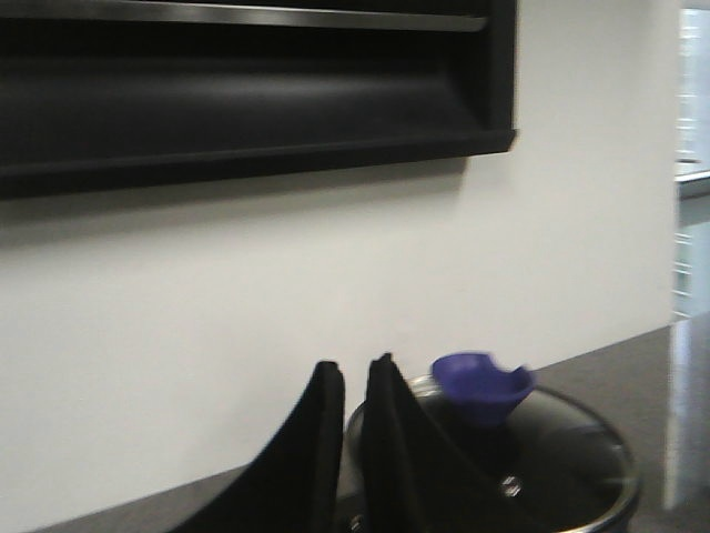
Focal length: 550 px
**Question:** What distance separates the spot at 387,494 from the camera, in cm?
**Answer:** 7.1 centimeters

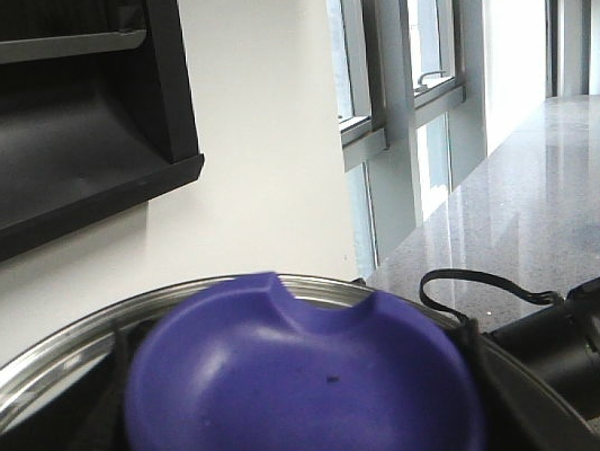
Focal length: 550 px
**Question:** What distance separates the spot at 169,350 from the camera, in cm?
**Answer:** 9.8 centimeters

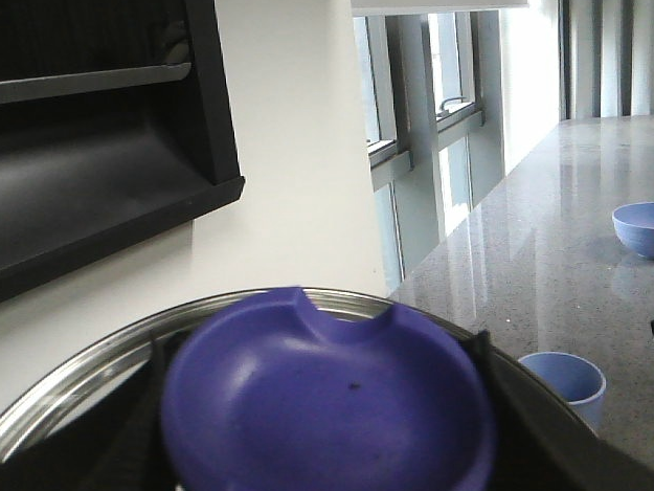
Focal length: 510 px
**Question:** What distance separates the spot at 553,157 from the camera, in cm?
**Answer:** 170.9 centimeters

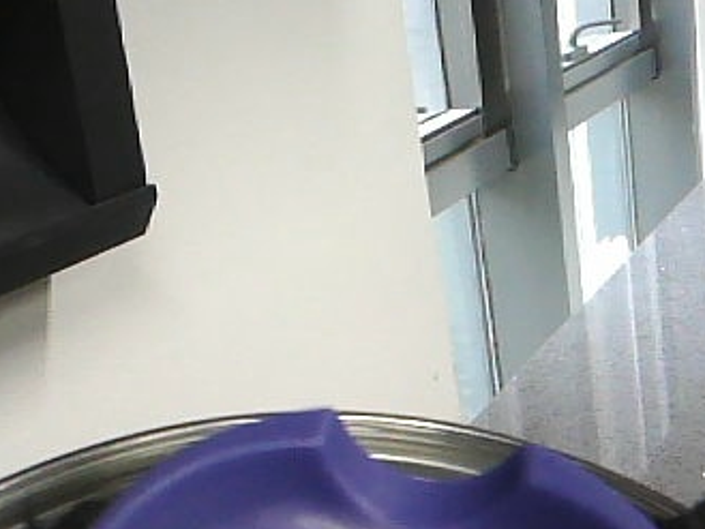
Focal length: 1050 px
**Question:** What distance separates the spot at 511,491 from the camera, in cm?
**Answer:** 10.1 centimeters

